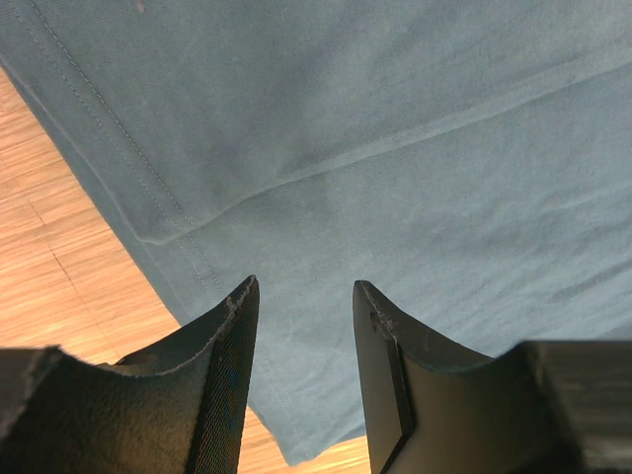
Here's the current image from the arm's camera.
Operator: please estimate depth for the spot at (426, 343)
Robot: ~0.084 m
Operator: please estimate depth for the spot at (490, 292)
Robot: ~0.216 m
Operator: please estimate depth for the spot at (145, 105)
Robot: ~0.150 m
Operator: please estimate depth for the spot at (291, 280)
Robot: ~0.200 m
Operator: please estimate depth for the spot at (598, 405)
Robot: ~0.031 m
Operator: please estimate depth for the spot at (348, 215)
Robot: ~0.184 m
